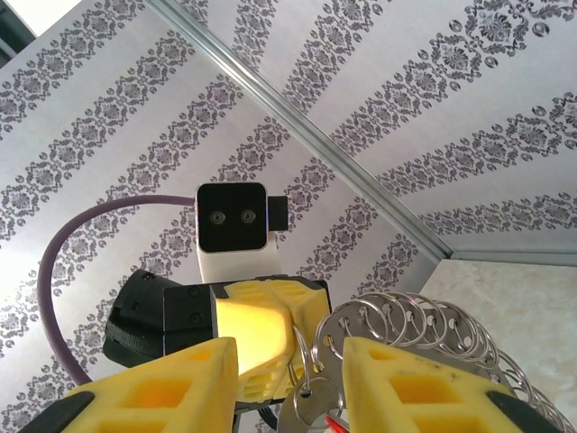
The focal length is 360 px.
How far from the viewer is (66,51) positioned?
697 mm

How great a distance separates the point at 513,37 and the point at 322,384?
0.39 meters

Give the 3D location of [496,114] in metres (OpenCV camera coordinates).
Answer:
(0.258, -0.132, 0.437)

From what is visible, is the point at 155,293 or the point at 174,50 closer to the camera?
the point at 155,293

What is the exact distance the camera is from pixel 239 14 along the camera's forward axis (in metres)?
0.62

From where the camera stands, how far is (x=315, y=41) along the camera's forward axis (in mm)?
549

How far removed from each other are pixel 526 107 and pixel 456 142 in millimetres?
125

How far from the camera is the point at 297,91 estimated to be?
70.5 centimetres

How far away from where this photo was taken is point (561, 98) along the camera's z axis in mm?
368

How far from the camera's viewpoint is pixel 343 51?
528mm

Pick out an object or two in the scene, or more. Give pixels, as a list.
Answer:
- rings (415, 316)

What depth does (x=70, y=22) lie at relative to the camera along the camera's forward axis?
0.70 meters

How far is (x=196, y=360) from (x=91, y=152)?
0.74 meters

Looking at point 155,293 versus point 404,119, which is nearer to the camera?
point 155,293

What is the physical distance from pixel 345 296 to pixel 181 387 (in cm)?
75.3

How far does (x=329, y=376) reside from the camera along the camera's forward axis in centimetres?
12.7

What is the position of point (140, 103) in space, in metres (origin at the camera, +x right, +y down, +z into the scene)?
(-0.305, -0.240, 0.724)
